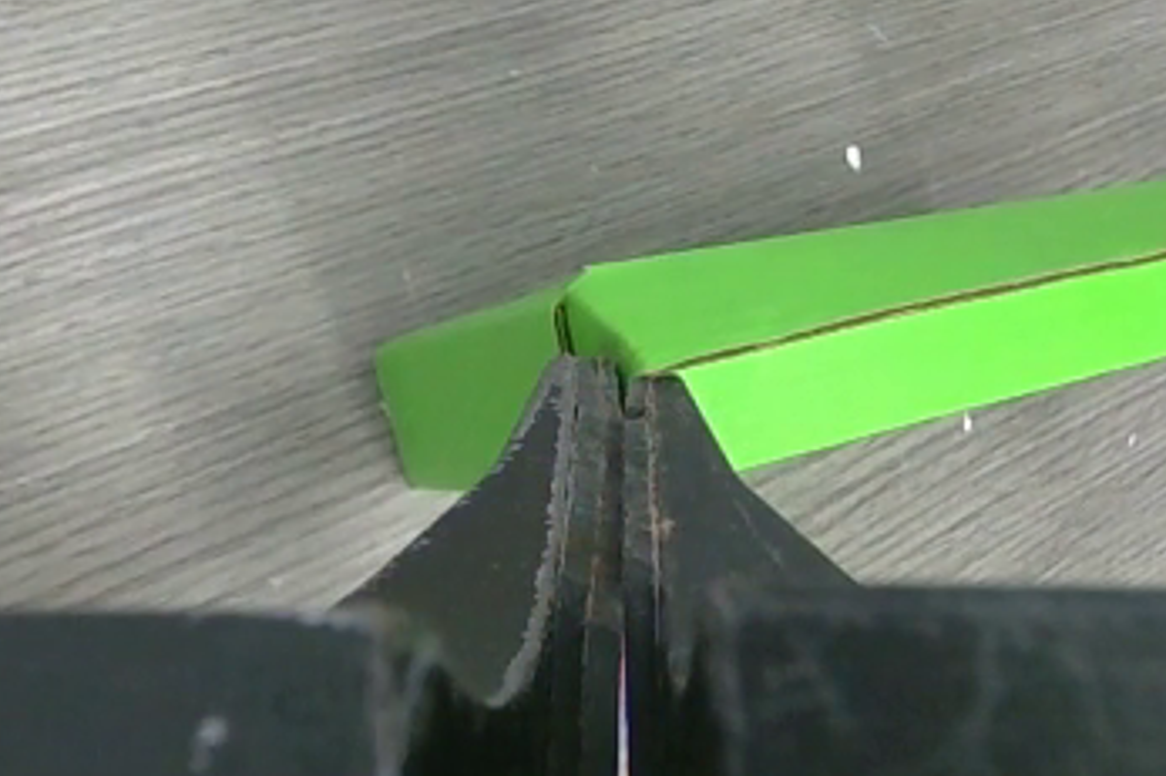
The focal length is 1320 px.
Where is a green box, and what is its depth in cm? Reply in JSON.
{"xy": [767, 317], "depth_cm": 15.1}
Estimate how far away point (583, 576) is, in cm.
8.8
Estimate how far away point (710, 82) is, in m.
0.267
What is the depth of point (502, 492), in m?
0.104
